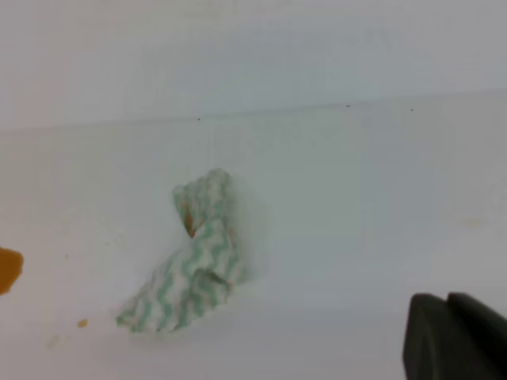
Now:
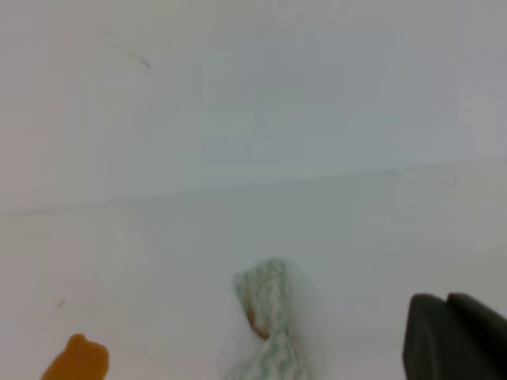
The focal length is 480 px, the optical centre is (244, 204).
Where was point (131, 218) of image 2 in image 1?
[65, 143]
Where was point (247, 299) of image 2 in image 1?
[185, 205]
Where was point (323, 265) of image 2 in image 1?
[270, 179]
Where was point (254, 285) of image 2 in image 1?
[193, 187]
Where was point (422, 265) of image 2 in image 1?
[373, 176]
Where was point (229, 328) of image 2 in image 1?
[163, 233]
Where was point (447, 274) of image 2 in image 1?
[399, 183]
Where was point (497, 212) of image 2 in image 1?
[450, 133]
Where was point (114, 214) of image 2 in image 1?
[46, 140]
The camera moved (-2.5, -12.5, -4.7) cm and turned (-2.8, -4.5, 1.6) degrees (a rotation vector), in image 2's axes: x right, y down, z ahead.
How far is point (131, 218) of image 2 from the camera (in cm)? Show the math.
In image 1: (65, 143)
Lens distortion: small
With the camera's turn undone = (65, 143) rotated by (2.8, 4.5, -1.6) degrees = (104, 125)
Shift in y = 125 - 218 = -93 px
Pixels from centre = 125 - 204 = -79 px
Depth = (focal length * move down - pixels from centre * move ahead) / shift = (480 * (-12.5) - (-79) * (-4.7)) / (-93) = (-6000 - 371.3) / (-93) = -6371.3 / (-93) = 68.5 cm
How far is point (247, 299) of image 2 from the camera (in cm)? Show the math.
In image 1: (185, 205)
Lens distortion: small
With the camera's turn undone = (185, 205) rotated by (2.8, 4.5, -1.6) degrees = (223, 183)
Shift in y = 183 - 299 = -116 px
Pixels from centre = 183 - 204 = -21 px
Depth = (focal length * move down - pixels from centre * move ahead) / shift = (480 * (-12.5) - (-21) * (-4.7)) / (-116) = (-6000 - 98.7) / (-116) = -6098.7 / (-116) = 52.6 cm
